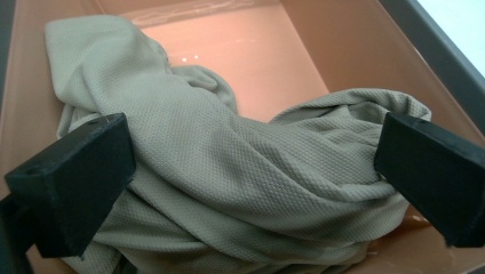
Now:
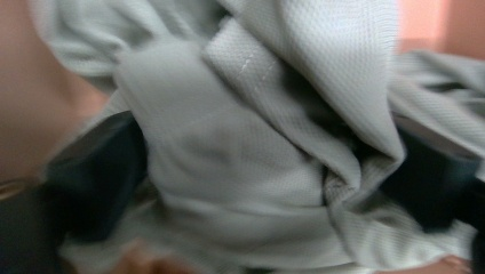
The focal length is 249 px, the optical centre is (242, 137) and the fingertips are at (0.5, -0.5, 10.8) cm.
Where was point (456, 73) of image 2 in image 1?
[283, 140]
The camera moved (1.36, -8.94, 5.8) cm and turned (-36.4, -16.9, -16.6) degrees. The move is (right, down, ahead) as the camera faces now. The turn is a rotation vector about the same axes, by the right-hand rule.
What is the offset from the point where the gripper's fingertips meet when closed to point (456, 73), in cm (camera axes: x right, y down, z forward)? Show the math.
In image 1: (283, 140)
Lens distortion: small
Corrected for the turn = (283, 140) rotated by (36.4, 16.9, 16.6) degrees = (411, -20)
Parallax in y = -20 − 73 = -93 px
Pixels from centre = -20 − 137 = -157 px
Depth = (focal length × move down − pixels from centre × move ahead) / parallax = (249 × (-8.94) − (-157) × 5.8) / (-93) = (-2226.06 − (-910.6)) / (-93) = -1315.46 / (-93) = 14.1 cm
Right of the camera ≈ 12.3 cm
Down from the camera ≈ -3.7 cm
From the fingertips = (right, down, depth) − fingertips = (12.3, -3.7, 14.1) − (0.5, -0.5, 10.8) = (11.8, -3.2, 3.3) cm
Would closing now pinch that exact spot? no
